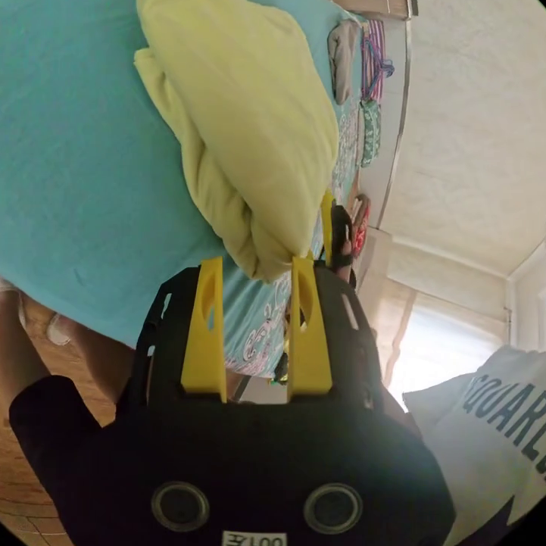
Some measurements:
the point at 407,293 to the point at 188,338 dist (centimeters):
224
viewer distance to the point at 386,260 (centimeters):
202
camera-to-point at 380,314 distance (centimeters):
183
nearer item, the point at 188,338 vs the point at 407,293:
point at 188,338
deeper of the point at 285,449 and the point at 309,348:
point at 309,348
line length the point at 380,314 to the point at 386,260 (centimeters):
57
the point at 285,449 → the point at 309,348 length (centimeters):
4
